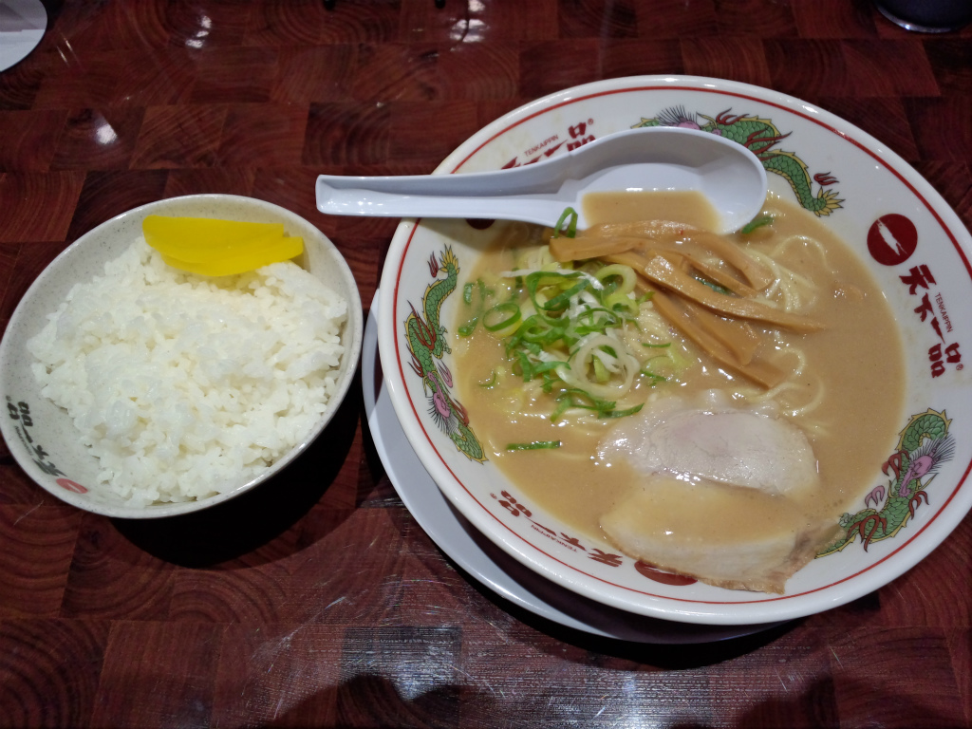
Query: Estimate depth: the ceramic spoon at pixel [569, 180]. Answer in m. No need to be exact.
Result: Somewhere near 0.27 metres.
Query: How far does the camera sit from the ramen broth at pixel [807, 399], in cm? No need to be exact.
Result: Its depth is about 25 centimetres.
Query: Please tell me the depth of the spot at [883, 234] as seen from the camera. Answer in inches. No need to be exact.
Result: About 10 inches.
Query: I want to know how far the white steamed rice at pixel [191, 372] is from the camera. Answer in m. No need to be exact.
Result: The white steamed rice at pixel [191, 372] sits about 0.26 metres away.
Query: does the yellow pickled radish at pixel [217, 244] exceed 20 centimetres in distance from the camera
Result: Yes.
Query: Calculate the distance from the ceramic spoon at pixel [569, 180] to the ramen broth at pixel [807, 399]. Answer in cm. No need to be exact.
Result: Close to 12 centimetres.
